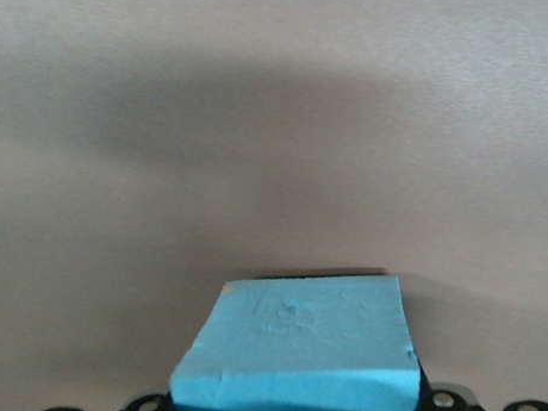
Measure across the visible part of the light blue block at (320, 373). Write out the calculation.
Real size ≈ 5.9 cm
Opposite edges: (173, 373), (419, 373)
Size in the image = 419 - 173 = 246 px
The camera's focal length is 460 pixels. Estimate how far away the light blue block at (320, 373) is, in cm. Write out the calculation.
Depth = focal length · real size / size in the image = 460 · 5.9 / 246 = 11.0 cm
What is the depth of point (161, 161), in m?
0.165
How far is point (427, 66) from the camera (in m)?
0.154
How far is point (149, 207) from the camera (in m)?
0.169
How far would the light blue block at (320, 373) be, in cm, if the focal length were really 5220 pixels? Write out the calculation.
Depth = focal length · real size / size in the image = 5220 · 5.9 / 246 = 125.2 cm
